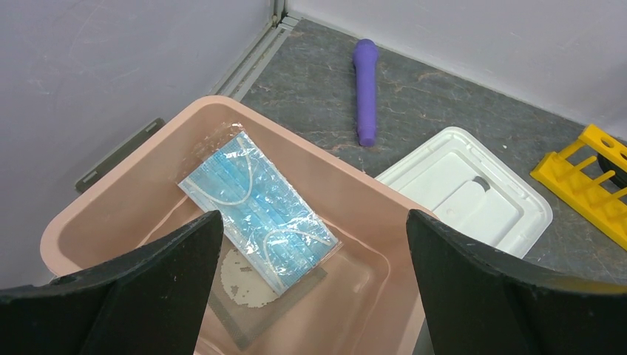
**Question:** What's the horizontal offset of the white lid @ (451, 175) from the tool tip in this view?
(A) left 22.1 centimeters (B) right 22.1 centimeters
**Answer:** B

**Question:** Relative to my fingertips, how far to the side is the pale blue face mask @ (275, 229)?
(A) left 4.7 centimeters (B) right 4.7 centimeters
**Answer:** A

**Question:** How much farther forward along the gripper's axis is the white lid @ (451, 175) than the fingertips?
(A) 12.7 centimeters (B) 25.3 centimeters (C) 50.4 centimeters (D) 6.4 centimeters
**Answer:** B

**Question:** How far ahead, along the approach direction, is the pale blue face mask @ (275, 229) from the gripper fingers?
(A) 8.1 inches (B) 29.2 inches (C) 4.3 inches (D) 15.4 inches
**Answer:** C

